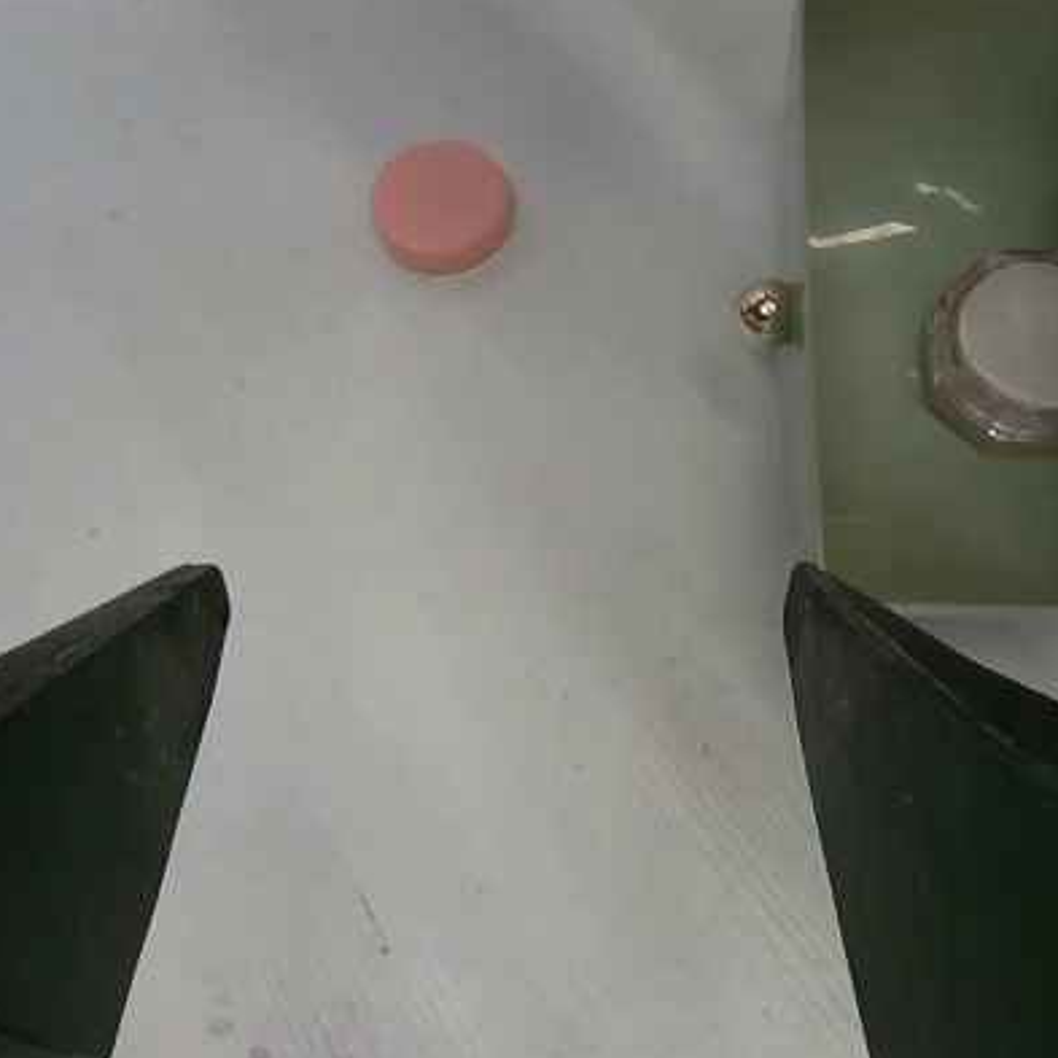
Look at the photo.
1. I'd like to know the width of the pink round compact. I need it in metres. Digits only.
0.056
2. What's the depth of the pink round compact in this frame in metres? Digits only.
0.419
